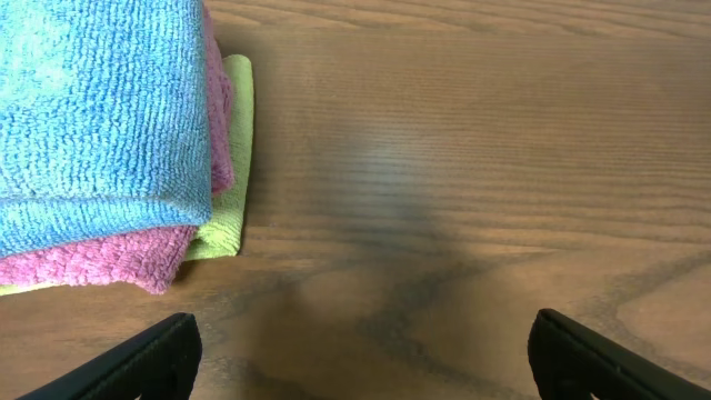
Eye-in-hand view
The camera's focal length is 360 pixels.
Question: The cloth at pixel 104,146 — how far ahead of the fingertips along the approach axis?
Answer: approx. 3.0 cm

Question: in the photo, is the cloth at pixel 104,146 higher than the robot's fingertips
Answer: yes

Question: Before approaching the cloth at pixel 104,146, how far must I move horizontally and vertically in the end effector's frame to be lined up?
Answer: left 7.3 cm, then up 4.1 cm

